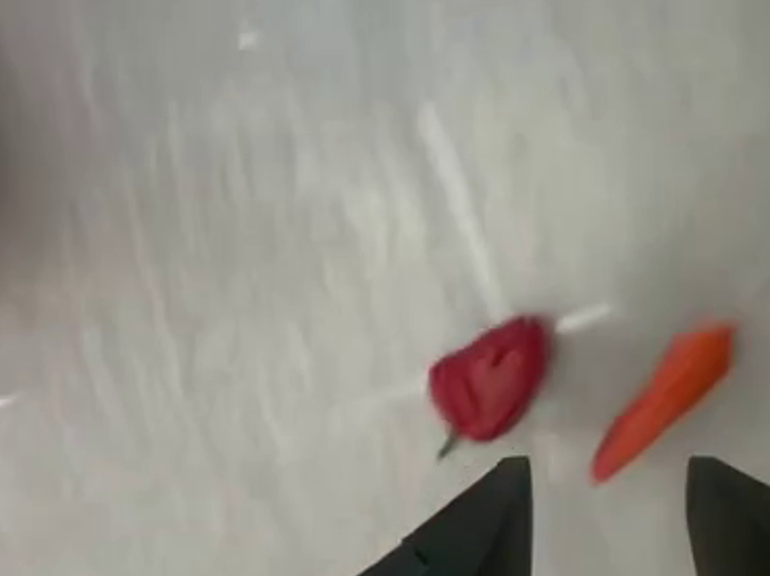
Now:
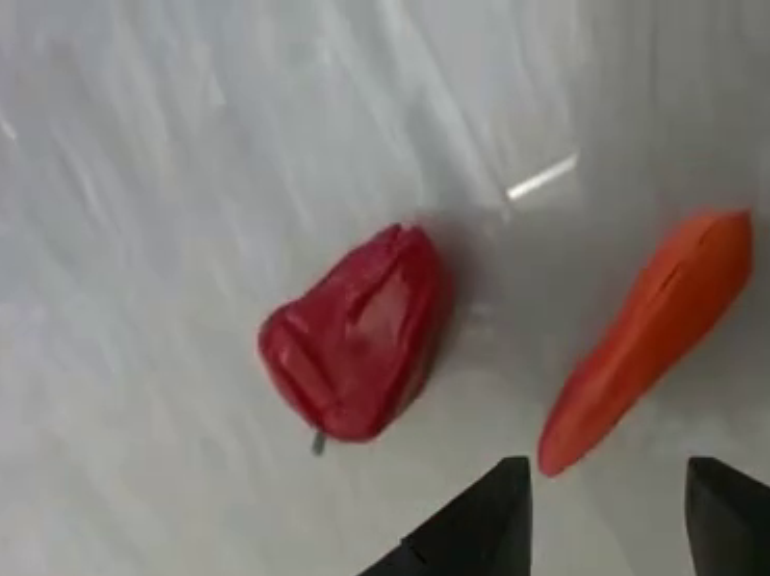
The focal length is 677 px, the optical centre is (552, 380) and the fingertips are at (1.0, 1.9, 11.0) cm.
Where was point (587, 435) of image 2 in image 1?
[627, 453]
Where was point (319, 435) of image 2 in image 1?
[452, 439]
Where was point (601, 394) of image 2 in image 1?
[638, 426]
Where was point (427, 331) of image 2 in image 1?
[533, 380]
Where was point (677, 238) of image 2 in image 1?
[689, 339]
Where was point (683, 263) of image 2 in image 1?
[693, 352]
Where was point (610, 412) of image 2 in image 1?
[642, 438]
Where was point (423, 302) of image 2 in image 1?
[533, 362]
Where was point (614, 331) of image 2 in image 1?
[647, 390]
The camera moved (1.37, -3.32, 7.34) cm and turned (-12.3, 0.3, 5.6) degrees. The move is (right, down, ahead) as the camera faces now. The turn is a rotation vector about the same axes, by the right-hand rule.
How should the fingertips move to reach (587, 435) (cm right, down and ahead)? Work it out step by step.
Match in image 1: (627, 453)
Lens distortion: small
Corrected for the turn = (627, 453) rotated by (12.3, -0.3, -5.6) degrees = (623, 300)
Parallax in y = 300 - 435 = -135 px
Pixels from centre = 300 - 380 = -80 px
Depth = (focal length · move down - pixels from centre · move ahead) / parallax = (677 · (-3.32) - (-80) · 7.34) / (-135) = (-2247.64 - (-587.2)) / (-135) = -1660.44 / (-135) = 12.3 cm
Right of the camera = (x - centre x) · depth / focal length = (587 - 552) · 12.3 / 677 = 0.6 cm
Down from the camera = (y - centre y) · depth / focal length = (435 - 380) · 12.3 / 677 = 1.0 cm
From the fingertips = (right, down, depth) - fingertips = (0.6, 1.0, 12.3) - (1.0, 1.9, 11.0) = (-0.4, -0.9, 1.3) cm
Would closing now pinch that exact spot? no
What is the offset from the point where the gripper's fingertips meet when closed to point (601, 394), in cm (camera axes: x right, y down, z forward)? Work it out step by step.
Match in image 1: (638, 426)
Lens distortion: small
Corrected for the turn = (638, 426) rotated by (12.3, -0.3, -5.6) degrees = (632, 272)
Parallax in y = 272 - 394 = -122 px
Pixels from centre = 272 - 380 = -108 px
Depth = (focal length · move down - pixels from centre · move ahead) / parallax = (677 · (-3.32) - (-108) · 7.34) / (-122) = (-2247.64 - (-792.72)) / (-122) = -1454.92 / (-122) = 11.9 cm
Right of the camera = (x - centre x) · depth / focal length = (601 - 552) · 11.9 / 677 = 0.9 cm
Down from the camera = (y - centre y) · depth / focal length = (394 - 380) · 11.9 / 677 = 0.2 cm
From the fingertips = (right, down, depth) - fingertips = (0.9, 0.2, 11.9) - (1.0, 1.9, 11.0) = (-0.1, -1.7, 0.9) cm
Would closing now pinch that exact spot? no
